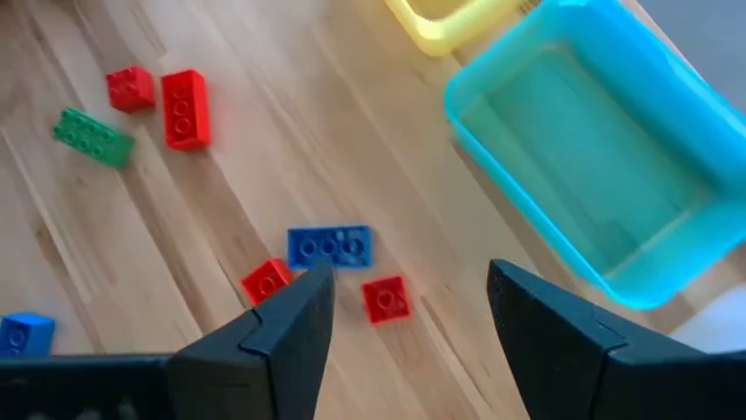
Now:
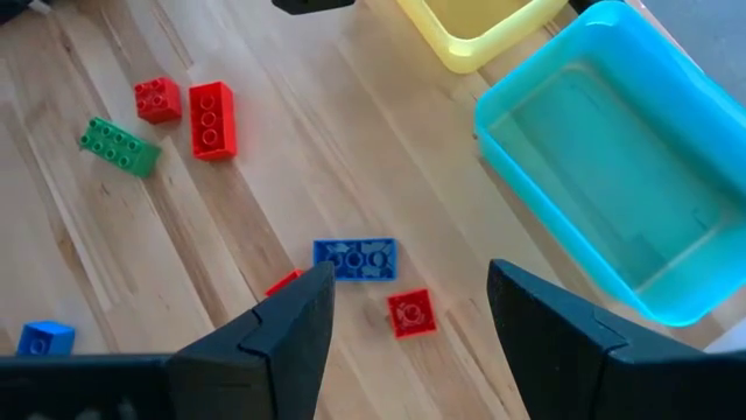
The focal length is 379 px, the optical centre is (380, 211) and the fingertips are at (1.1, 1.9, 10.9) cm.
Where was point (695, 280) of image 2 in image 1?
[666, 262]
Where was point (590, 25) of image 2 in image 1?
[564, 5]
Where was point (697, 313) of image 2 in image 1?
[666, 294]
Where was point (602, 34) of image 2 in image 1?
[576, 15]
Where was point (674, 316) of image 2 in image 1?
[643, 299]
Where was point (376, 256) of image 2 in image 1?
[350, 243]
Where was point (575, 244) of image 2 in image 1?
[544, 229]
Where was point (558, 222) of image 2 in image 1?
[528, 207]
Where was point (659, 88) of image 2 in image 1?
[633, 70]
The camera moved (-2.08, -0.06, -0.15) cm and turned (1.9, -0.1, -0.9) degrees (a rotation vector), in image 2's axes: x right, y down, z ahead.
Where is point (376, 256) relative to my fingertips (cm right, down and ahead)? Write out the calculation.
In image 1: (350, 243)
Lens distortion: small
Without the rotation = (350, 243) rotated by (-1.9, 0.1, 0.9) degrees = (350, 255)
Parallax in x = 350 - 376 = -26 px
Pixels from centre = 350 - 380 = -30 px
Depth = (focal length * move right - pixels from centre * move ahead) / parallax = (379 * (-2.08) - (-30) * (-0.15)) / (-26) = (-788.32 - 4.5) / (-26) = -792.82 / (-26) = 30.5 cm
Right of the camera = (x - centre x) * depth / focal length = (376 - 380) * 30.5 / 379 = -0.3 cm
Down from the camera = (y - centre y) * depth / focal length = (256 - 211) * 30.5 / 379 = 3.6 cm
From the fingertips = (right, down, depth) - fingertips = (-0.3, 3.6, 30.5) - (1.1, 1.9, 10.9) = (-1.4, 1.7, 19.6) cm
If I closed now, would that point be between the fingertips? no
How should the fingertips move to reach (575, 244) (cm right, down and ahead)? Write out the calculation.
In image 1: (544, 229)
Lens distortion: small
Without the rotation = (544, 229) rotated by (-1.9, 0.1, 0.9) degrees = (545, 244)
Parallax in x = 545 - 575 = -30 px
Pixels from centre = 545 - 380 = 165 px
Depth = (focal length * move right - pixels from centre * move ahead) / parallax = (379 * (-2.08) - 165 * (-0.15)) / (-30) = (-788.32 - (-24.75)) / (-30) = -763.57 / (-30) = 25.5 cm
Right of the camera = (x - centre x) * depth / focal length = (575 - 380) * 25.5 / 379 = 13.1 cm
Down from the camera = (y - centre y) * depth / focal length = (244 - 211) * 25.5 / 379 = 2.2 cm
From the fingertips = (right, down, depth) - fingertips = (13.1, 2.2, 25.5) - (1.1, 1.9, 10.9) = (12.0, 0.3, 14.6) cm
If I closed now, would that point be between the fingertips? no
